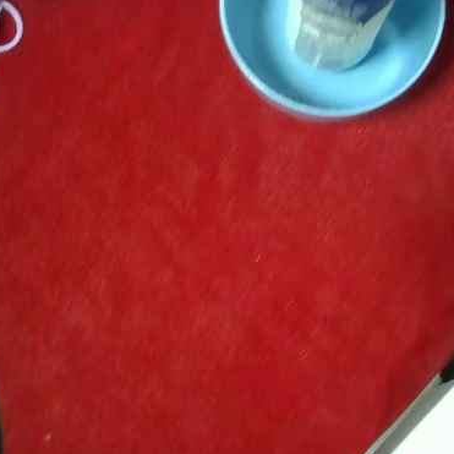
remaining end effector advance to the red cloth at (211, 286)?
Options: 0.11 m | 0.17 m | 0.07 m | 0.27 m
0.27 m
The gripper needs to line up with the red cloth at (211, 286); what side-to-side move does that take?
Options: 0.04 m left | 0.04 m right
0.04 m left
